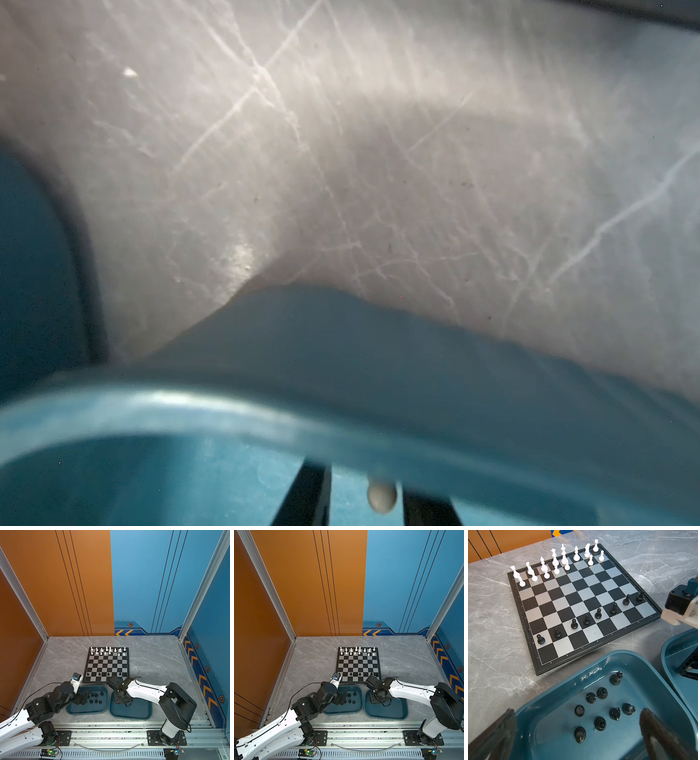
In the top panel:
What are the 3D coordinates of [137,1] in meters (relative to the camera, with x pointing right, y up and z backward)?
(-0.053, 0.061, -0.087)

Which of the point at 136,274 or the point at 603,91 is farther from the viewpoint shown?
the point at 136,274

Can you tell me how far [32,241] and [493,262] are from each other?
121 mm

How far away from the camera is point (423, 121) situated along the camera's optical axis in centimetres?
8.6

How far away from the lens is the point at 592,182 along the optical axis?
8.6cm

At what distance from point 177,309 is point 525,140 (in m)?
0.111

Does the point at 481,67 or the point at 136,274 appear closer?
the point at 481,67

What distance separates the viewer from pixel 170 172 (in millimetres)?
97

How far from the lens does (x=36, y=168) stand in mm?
100

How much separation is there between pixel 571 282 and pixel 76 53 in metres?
0.147

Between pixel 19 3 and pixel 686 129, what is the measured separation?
0.172m

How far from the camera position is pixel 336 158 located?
0.300 feet

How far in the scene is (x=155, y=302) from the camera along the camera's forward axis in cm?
10.9

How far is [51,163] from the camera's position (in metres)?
0.100

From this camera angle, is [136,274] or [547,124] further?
[136,274]

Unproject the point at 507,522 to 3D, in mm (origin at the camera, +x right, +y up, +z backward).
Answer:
(56, -86, -116)

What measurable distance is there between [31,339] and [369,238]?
8.7cm

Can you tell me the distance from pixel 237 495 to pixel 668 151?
168mm

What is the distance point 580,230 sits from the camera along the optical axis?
0.090m

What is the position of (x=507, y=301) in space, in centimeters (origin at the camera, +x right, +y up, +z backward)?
(4.7, -1.1, -9.7)

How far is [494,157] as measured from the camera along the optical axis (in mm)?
87
